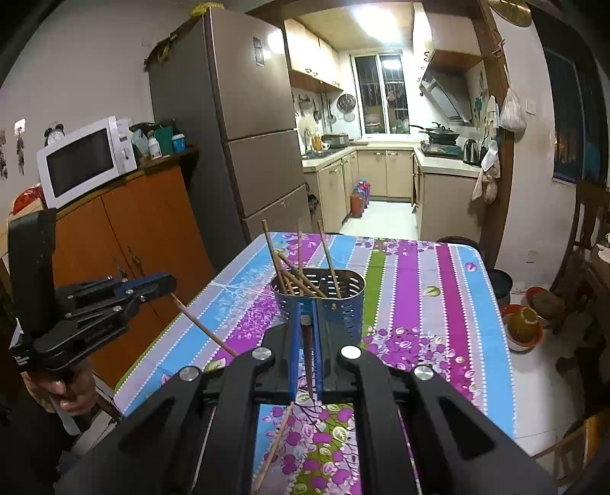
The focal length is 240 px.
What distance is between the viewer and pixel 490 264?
1.303 m

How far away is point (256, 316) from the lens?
52.0 cm

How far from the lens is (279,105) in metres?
1.069

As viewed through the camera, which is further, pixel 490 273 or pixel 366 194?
pixel 366 194

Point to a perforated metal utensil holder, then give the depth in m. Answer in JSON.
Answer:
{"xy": [336, 301], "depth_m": 0.337}

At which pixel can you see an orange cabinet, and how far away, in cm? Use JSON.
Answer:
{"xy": [126, 236], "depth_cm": 71.5}

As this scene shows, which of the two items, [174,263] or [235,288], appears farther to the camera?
[174,263]

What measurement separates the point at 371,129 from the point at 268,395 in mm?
3789

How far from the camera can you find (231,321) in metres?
0.517

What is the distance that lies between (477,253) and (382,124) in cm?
322.0

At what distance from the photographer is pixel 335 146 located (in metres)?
2.853

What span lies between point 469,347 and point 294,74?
2.304 metres

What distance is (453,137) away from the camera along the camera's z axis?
5.435 feet

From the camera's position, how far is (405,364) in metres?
0.356

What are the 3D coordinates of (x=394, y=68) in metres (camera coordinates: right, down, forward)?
(1.291, -2.711, 2.487)

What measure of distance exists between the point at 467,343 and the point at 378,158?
2.947 metres

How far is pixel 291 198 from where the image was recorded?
1302 mm

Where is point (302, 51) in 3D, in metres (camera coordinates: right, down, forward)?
(-0.041, -1.932, 1.644)

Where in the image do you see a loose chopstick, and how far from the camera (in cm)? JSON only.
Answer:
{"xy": [275, 446], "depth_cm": 25.9}

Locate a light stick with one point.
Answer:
(211,334)

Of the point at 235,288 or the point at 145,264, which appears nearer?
the point at 235,288
